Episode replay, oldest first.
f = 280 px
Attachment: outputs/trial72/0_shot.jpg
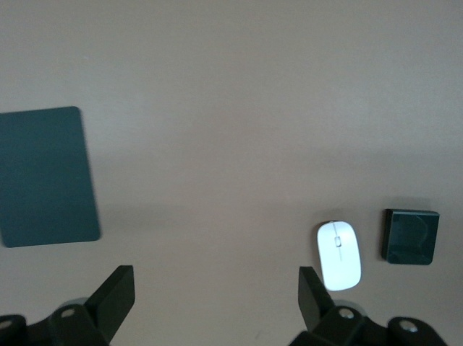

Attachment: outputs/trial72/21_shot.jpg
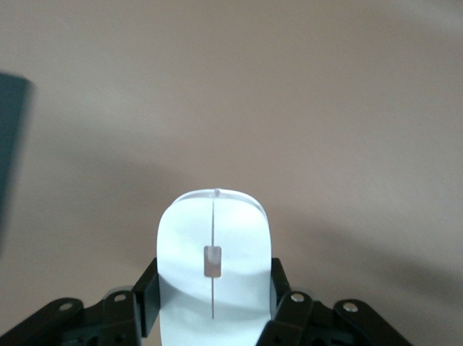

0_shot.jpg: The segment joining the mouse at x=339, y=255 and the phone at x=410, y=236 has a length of 11.1 centimetres.
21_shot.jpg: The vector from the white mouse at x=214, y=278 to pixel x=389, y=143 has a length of 23.7 centimetres.
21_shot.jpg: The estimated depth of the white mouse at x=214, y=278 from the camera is 13.3 centimetres.
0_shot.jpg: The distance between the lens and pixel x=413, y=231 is 41.3 centimetres.
